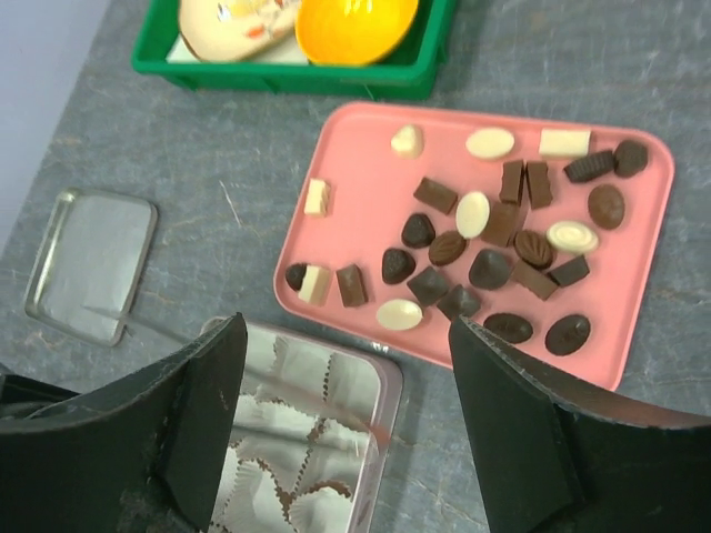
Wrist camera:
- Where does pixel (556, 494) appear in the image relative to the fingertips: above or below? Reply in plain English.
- Pixel (556, 494) appears below the fingertips in the image.
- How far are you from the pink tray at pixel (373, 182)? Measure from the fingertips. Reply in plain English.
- Distance from the claw tips to the pink tray at pixel (373, 182) is estimated at 29.2 centimetres.
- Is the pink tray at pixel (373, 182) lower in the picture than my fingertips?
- No.
